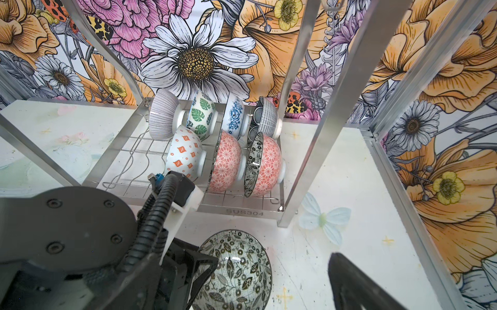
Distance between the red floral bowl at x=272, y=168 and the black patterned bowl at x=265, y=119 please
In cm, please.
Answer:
11.6 cm.
